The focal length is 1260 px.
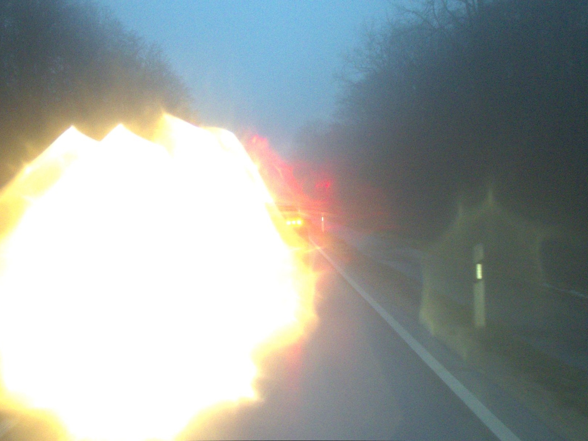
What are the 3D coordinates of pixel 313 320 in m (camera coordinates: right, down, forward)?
(0.38, 1.97, 25.09)

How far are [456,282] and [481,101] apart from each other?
40556mm

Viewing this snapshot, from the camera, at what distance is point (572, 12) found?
3531 cm

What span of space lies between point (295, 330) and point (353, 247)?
2.01 metres

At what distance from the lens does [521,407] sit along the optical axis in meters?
10.3

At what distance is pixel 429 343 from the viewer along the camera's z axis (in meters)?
13.6

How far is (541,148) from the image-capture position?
149ft

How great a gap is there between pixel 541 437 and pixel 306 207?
17.2m

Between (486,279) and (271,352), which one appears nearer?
(486,279)

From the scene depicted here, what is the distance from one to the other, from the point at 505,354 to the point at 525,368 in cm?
113

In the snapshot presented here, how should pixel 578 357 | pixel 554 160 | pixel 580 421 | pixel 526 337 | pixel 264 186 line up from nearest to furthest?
pixel 580 421, pixel 578 357, pixel 526 337, pixel 264 186, pixel 554 160

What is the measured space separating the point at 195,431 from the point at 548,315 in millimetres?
7892

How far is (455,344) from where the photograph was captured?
15049 millimetres

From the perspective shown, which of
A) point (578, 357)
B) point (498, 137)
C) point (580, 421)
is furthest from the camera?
point (498, 137)

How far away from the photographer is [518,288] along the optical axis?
602 inches

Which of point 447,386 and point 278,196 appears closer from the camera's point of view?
point 447,386

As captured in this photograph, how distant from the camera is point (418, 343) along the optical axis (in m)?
14.0

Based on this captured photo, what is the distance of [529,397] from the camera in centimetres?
1026

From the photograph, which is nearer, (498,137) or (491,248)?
(491,248)

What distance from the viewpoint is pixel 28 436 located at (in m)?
8.13

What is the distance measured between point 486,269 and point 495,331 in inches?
29.4

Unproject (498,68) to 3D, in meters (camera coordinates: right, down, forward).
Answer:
(8.90, -6.56, 54.88)

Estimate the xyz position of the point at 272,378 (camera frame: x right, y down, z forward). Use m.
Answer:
(-0.44, 3.14, 25.20)
